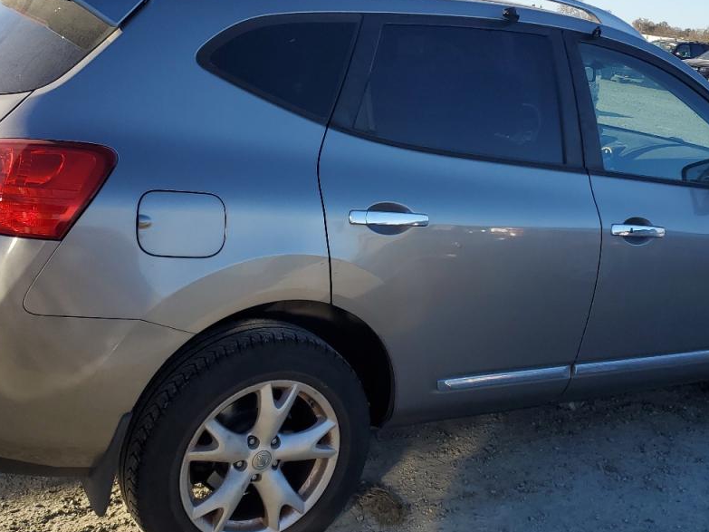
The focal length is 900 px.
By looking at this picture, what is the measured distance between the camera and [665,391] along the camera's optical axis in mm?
4617

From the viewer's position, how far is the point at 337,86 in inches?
112

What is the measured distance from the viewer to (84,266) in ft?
7.73

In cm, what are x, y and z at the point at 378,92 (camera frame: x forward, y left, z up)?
(293, -8, 56)

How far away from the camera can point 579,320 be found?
3352mm

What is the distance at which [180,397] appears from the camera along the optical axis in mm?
2541

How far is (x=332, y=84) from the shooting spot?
9.33 ft

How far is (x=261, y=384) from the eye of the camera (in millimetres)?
2672

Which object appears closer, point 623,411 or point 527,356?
point 527,356

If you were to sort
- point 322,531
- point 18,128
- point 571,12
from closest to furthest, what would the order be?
point 18,128 < point 322,531 < point 571,12

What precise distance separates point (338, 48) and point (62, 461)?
1495mm

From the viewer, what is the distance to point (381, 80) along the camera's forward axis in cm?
295

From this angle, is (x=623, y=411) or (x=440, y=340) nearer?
(x=440, y=340)

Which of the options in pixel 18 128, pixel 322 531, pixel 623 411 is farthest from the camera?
pixel 623 411

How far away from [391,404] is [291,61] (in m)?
1.19

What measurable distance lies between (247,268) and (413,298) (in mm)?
606

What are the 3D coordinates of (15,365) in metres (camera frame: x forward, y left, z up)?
(2.37, 0.88, -0.26)

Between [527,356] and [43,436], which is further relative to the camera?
[527,356]

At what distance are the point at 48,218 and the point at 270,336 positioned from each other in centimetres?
71

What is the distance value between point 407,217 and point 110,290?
3.09 feet

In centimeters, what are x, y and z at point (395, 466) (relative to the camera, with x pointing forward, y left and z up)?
(361, -16, -80)

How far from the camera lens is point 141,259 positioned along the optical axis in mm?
2413

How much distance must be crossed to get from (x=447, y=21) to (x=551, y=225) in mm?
804
